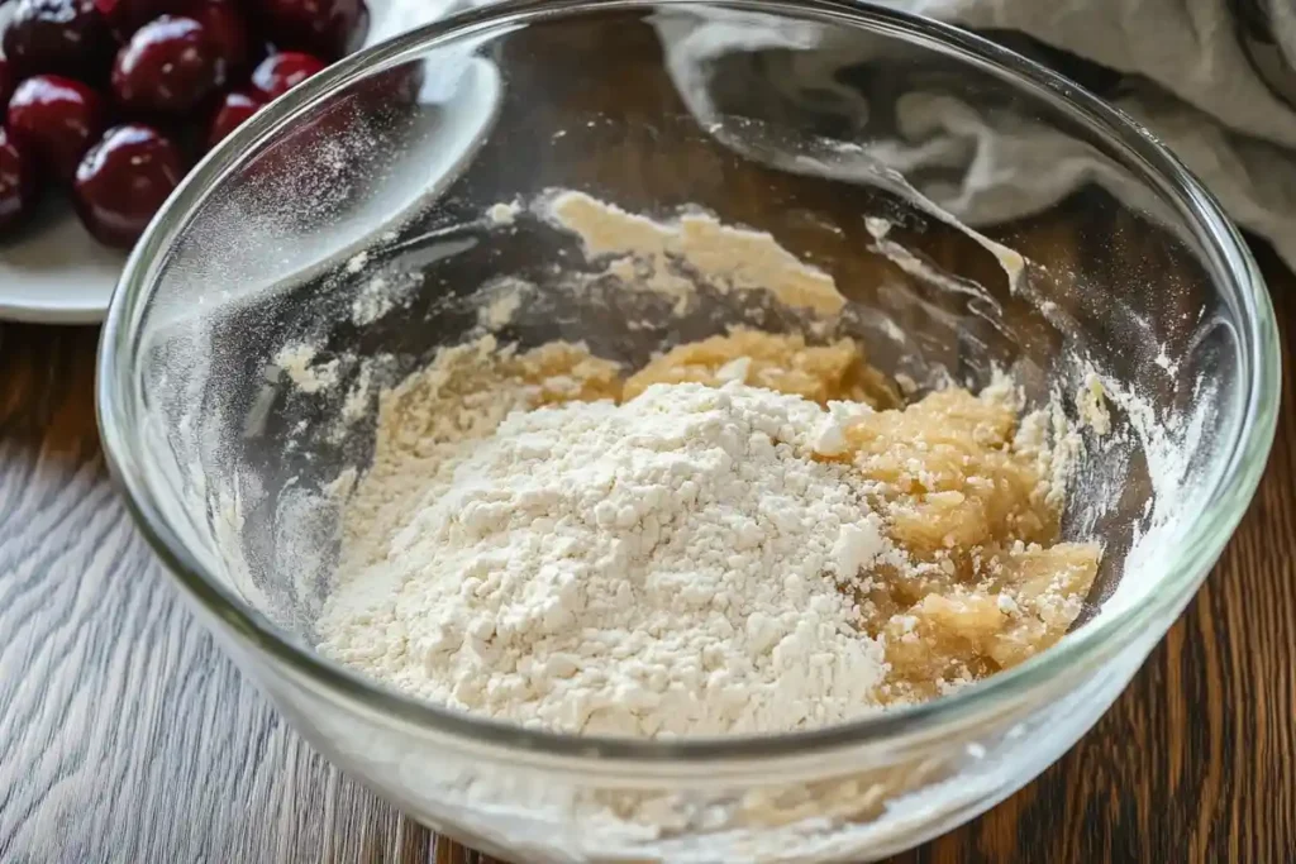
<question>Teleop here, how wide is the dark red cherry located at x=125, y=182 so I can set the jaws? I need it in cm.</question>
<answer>2.4</answer>
